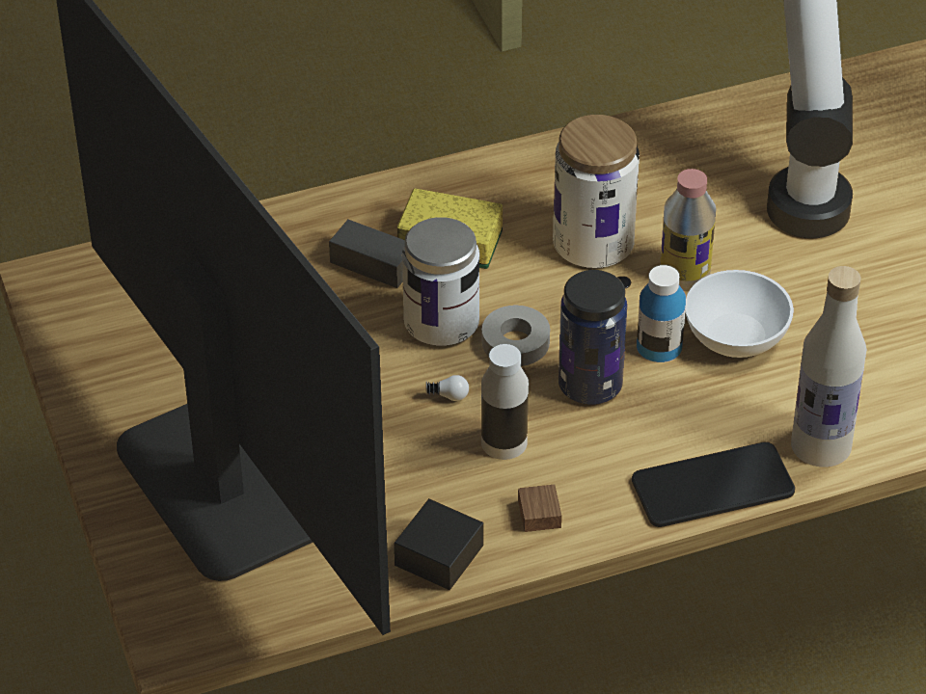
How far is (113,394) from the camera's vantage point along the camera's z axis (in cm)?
265.6

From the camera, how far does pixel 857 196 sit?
2858 millimetres

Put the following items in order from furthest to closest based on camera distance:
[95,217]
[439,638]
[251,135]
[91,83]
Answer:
[251,135]
[439,638]
[95,217]
[91,83]

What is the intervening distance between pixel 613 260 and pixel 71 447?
0.602 m

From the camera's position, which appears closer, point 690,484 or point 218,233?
point 218,233

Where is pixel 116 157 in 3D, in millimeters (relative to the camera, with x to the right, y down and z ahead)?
(-329, -180, 2493)

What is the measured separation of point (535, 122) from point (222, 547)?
163.6 cm

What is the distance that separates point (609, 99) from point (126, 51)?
70.52 inches

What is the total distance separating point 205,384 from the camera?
2426 mm

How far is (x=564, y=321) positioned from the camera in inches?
101.41

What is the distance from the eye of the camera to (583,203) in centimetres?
271.1

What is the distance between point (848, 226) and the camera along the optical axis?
9.265ft

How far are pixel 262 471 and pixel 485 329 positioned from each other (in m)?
0.335

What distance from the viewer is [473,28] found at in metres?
4.171

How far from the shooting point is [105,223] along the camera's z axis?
261.4 cm

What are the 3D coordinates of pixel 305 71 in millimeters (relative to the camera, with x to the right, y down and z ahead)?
(-246, -429, 4098)

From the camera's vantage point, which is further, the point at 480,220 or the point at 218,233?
the point at 480,220

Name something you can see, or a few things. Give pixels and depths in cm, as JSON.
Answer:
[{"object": "block", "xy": [539, 508], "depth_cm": 252.4}, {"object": "jar", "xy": [592, 336], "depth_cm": 256.6}]
